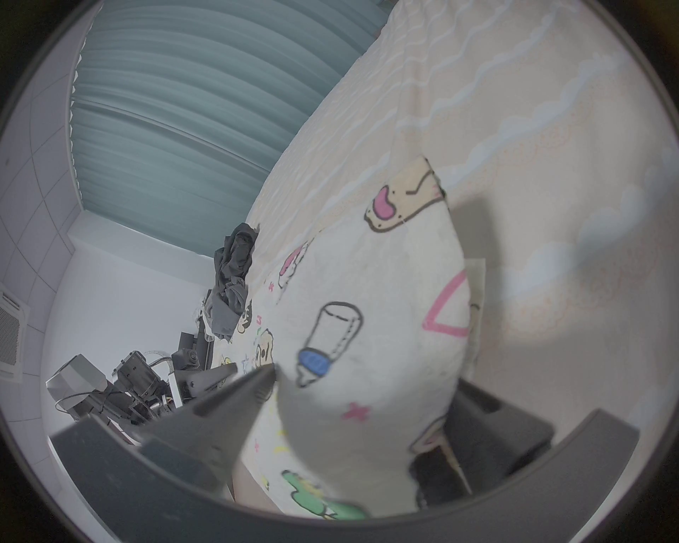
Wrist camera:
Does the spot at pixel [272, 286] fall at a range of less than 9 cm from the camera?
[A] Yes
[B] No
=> [B] No
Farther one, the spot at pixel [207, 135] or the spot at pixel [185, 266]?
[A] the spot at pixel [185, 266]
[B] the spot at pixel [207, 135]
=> [A] the spot at pixel [185, 266]
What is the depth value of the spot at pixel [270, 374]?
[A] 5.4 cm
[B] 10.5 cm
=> [B] 10.5 cm
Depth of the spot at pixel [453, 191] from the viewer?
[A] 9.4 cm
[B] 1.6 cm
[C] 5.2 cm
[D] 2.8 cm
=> [A] 9.4 cm
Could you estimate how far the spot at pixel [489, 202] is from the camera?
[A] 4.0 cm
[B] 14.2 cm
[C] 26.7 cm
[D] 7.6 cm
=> [D] 7.6 cm
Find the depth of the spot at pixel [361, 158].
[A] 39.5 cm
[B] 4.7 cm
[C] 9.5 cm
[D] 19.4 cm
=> [D] 19.4 cm
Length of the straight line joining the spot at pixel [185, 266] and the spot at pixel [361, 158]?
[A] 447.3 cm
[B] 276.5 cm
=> [B] 276.5 cm
